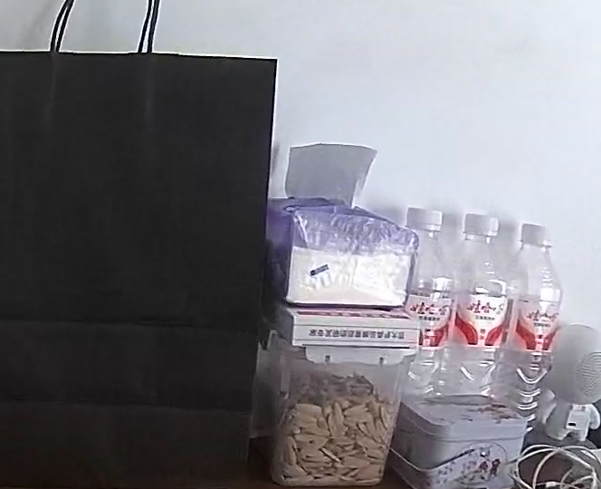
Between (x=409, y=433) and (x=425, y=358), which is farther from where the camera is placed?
(x=425, y=358)

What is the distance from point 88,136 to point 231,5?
20.1 centimetres

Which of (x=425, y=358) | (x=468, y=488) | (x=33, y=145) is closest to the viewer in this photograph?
(x=33, y=145)

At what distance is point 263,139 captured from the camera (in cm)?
48.1

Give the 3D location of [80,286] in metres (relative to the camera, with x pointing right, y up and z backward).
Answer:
(-0.158, -0.028, -0.469)

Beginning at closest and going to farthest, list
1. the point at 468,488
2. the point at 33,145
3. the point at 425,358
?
the point at 33,145 → the point at 468,488 → the point at 425,358

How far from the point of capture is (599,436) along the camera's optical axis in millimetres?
670

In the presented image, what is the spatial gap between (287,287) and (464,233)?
23.5cm

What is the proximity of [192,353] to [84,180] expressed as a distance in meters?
0.15

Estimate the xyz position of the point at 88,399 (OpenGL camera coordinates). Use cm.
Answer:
(-15.7, -11.3, -47.4)

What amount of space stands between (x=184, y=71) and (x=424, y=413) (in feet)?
1.09

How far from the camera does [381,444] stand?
0.53 m

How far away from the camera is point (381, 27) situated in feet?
2.04

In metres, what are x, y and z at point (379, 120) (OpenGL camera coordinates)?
(0.075, 0.118, -0.629)

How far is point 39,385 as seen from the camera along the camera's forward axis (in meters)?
0.47

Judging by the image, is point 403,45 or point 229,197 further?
point 403,45

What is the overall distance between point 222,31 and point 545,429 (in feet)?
1.67

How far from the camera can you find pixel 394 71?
0.63 metres

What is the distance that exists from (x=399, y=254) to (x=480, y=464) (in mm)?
193

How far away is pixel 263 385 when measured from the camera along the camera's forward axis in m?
0.54

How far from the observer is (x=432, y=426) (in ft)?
1.74

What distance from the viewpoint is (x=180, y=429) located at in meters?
0.49

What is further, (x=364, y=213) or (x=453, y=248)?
(x=453, y=248)
